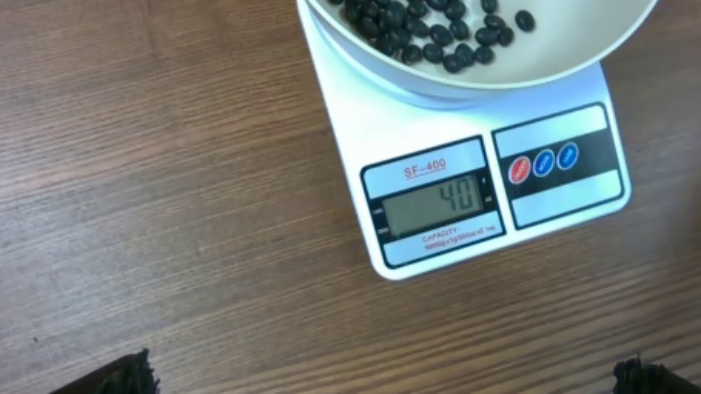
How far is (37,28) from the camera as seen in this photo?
0.282 metres

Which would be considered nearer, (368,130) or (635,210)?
(368,130)

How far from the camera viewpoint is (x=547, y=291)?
277 millimetres

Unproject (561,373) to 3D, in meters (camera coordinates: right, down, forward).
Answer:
(0.121, 0.101, 0.274)

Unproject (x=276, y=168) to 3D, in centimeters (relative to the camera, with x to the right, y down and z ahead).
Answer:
(-3.9, -1.5, 27.9)

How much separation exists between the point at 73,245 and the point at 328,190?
5.32 inches

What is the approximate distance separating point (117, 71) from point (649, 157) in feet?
1.008

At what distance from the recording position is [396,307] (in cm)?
27.4

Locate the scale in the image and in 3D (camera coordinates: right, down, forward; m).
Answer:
(490,194), at (0.075, -0.001, 0.262)

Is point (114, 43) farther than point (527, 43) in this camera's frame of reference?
Yes

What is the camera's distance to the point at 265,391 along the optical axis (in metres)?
0.269

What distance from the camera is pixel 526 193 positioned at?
0.263 m

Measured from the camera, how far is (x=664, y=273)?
0.280m

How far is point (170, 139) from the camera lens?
0.279m

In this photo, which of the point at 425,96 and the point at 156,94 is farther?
the point at 156,94

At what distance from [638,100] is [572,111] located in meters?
0.061

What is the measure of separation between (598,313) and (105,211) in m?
0.279

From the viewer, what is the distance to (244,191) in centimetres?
27.7
